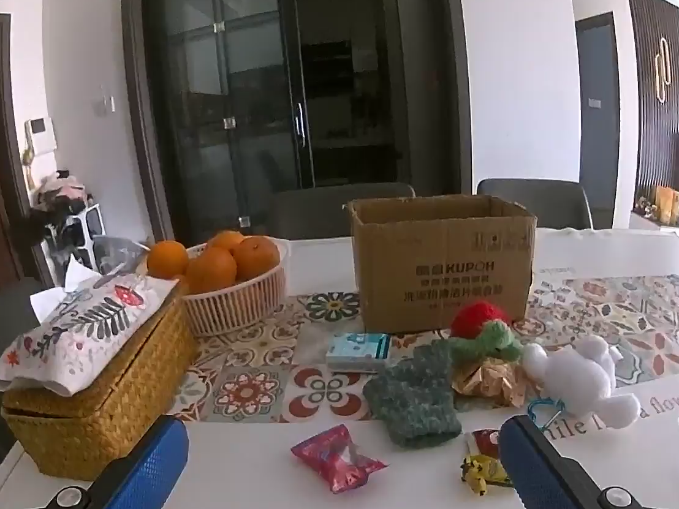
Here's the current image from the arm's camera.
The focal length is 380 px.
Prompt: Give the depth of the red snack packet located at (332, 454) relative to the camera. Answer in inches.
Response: Maybe 11.9 in.

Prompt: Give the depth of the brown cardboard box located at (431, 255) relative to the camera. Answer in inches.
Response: The camera is 17.4 in from the brown cardboard box located at (431, 255).

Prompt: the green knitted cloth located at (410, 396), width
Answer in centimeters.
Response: Approximately 8.1 cm.

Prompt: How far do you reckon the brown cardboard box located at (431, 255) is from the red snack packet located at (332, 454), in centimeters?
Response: It's about 26.0 cm.

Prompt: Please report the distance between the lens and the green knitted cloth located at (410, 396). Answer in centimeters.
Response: Estimated at 35.6 cm.

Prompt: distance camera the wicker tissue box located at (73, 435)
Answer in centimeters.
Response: 26.7 cm.

